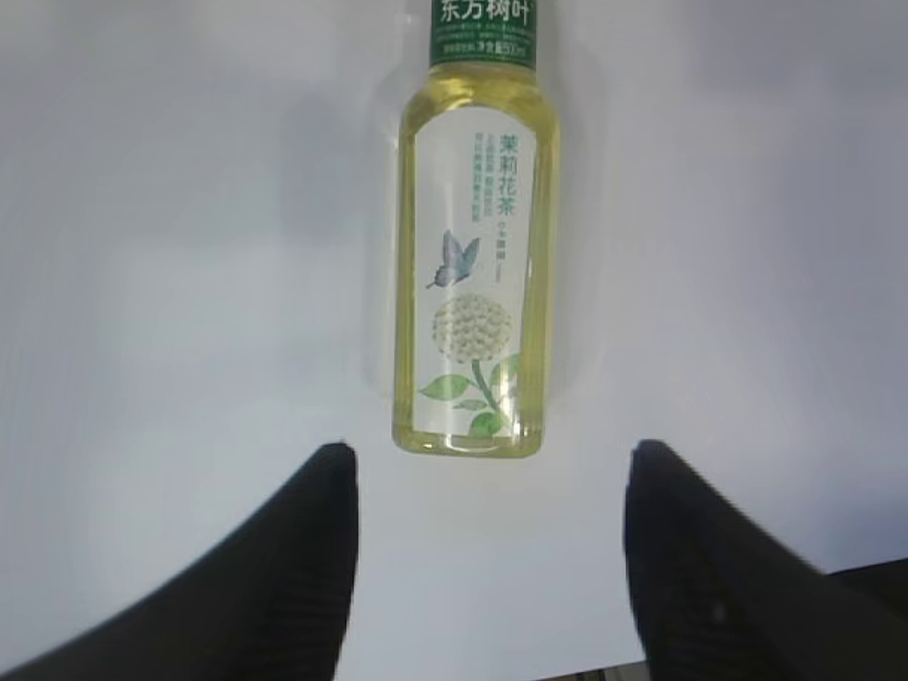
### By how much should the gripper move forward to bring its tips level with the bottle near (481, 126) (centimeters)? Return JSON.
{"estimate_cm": 16.1}

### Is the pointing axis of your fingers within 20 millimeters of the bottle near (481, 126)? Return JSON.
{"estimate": false}

